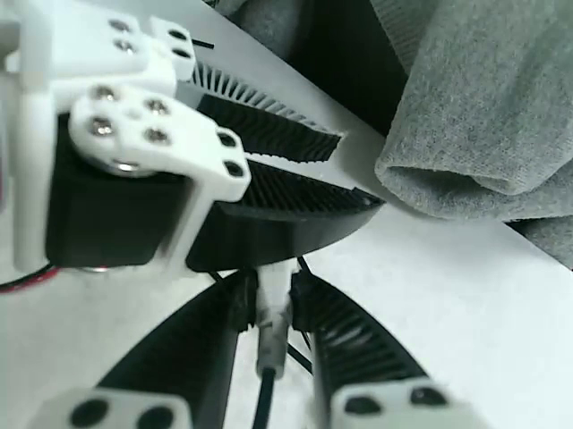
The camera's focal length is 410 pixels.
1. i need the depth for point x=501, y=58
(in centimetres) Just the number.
30.6
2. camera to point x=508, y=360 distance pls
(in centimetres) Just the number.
34.7
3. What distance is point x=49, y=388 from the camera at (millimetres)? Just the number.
216
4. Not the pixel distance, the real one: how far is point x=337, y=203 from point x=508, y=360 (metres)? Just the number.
0.314
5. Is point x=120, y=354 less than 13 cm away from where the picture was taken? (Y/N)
N
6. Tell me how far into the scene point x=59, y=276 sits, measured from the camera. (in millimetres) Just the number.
255
